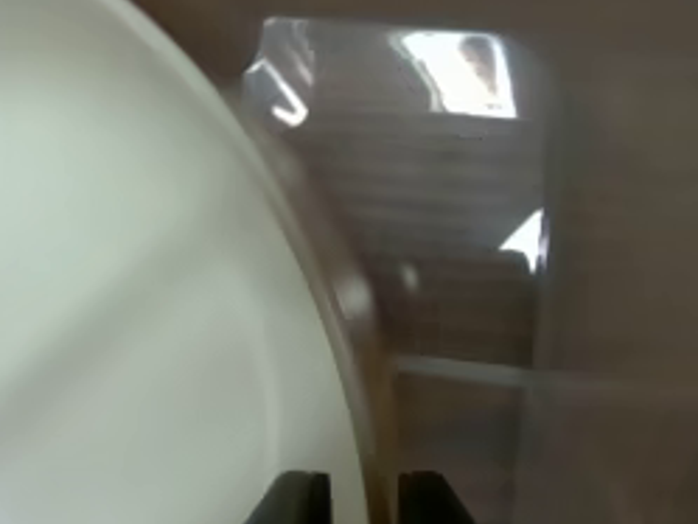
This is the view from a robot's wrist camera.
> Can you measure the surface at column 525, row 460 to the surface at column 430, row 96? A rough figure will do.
8 cm.
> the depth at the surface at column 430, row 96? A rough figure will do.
20 cm.
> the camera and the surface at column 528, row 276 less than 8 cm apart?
No.
